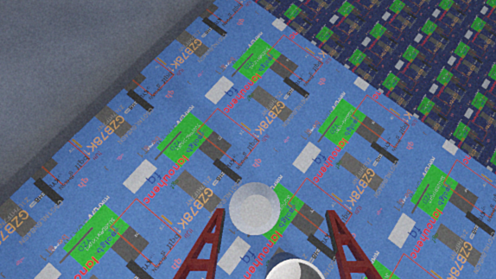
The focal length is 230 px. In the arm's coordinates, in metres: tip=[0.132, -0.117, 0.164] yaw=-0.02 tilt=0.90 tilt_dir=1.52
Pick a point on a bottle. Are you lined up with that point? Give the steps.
Bottle: at (254, 208)
Spot straight below the gripper: (265, 205)
Gap right in the picture: about -0.011 m
Gap up in the picture: about -0.003 m
Picture right, in the arm's axes = (cos(yaw), sin(yaw)) = (cos(-0.02), sin(-0.02)) = (1.000, -0.020)
Picture up, in the arm's axes = (-sin(yaw), cos(yaw)) = (0.020, 1.000)
Move = gap right * picture right + gap up * picture up = -0.011 * (1.000, -0.020) + (-0.003) * (0.020, 1.000) = (-0.011, -0.003) m
Target = tip + move = (0.132, -0.117) + (-0.011, -0.003) = (0.121, -0.120) m
Length of the move = sqrt((-0.011)^2 + (-0.003)^2) = 0.011 m
Lined up (within 0.02 m)? 0.011 < 0.02, so yes
